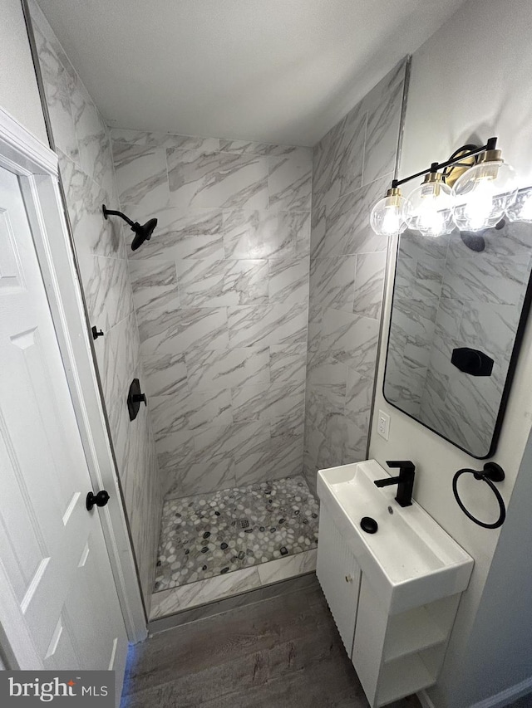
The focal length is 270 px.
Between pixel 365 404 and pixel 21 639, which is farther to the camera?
pixel 365 404

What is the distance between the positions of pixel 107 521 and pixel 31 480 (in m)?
0.59

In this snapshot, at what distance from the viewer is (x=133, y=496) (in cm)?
144

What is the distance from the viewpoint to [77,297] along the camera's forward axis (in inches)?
38.3

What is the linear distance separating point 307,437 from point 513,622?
1534mm

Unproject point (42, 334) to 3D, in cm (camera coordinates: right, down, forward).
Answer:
(-71, -6, 87)

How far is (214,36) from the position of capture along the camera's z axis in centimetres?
98

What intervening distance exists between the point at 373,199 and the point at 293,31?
695mm

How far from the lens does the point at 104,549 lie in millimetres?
1190

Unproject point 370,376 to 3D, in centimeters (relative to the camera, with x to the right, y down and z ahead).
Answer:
(56, 12, 149)

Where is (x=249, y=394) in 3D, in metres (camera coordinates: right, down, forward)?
(-0.13, 0.34, 2.26)

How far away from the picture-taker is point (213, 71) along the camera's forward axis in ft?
3.79

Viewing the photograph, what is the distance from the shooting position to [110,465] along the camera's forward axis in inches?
45.3

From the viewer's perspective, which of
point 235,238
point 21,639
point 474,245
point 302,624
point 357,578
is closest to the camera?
point 21,639

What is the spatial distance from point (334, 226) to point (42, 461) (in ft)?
5.93

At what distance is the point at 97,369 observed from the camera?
1.09 m

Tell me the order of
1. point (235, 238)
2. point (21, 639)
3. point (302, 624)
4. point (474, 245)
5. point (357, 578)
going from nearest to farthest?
point (21, 639)
point (474, 245)
point (357, 578)
point (302, 624)
point (235, 238)

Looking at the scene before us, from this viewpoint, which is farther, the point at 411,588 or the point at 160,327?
the point at 160,327

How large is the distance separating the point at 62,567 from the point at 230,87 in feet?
6.49

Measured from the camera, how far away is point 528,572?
983mm

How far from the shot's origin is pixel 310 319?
7.14 ft

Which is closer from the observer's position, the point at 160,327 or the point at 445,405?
the point at 445,405

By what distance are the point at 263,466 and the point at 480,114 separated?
249cm
